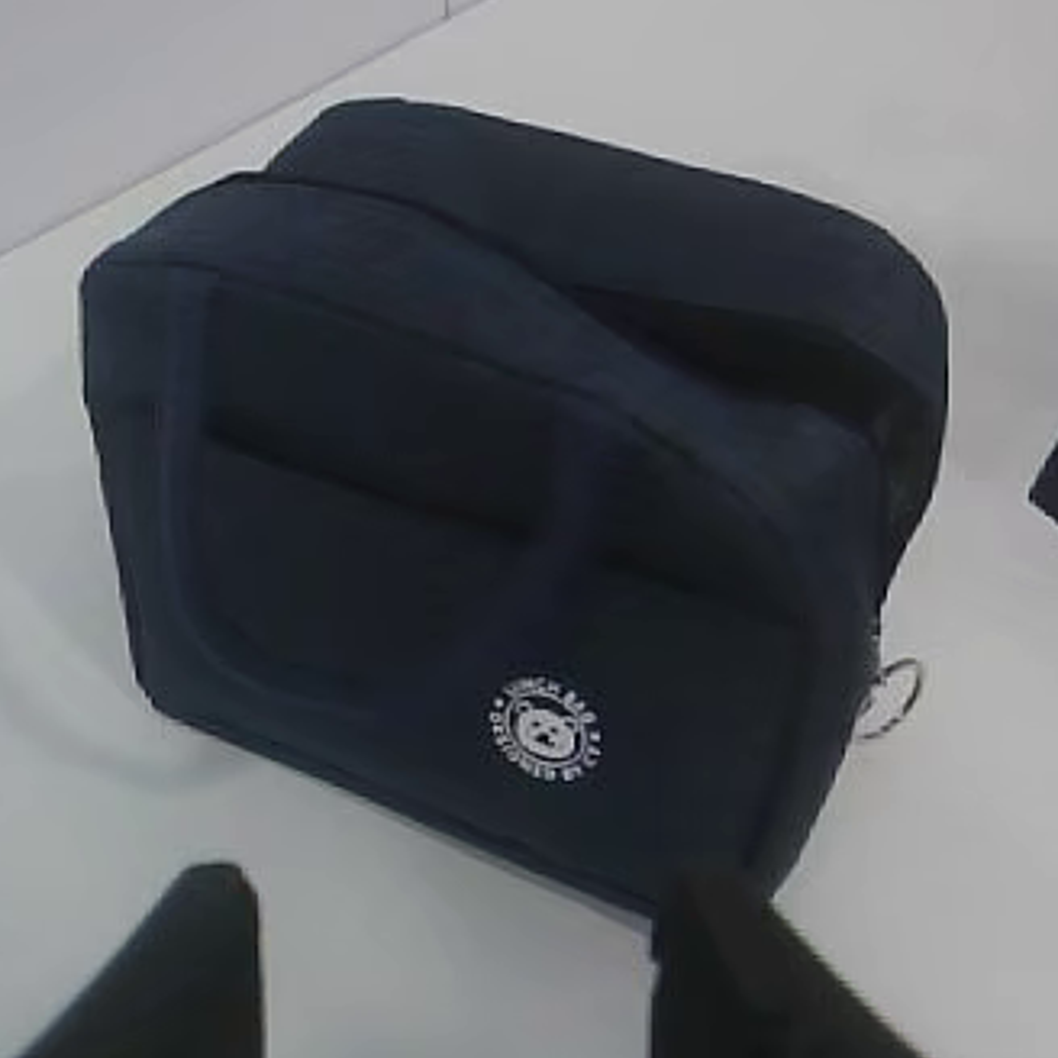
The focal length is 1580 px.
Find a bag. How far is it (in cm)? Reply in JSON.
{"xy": [495, 479], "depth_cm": 37.5}
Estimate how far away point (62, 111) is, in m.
0.690
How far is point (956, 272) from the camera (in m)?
0.691
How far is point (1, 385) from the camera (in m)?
0.653
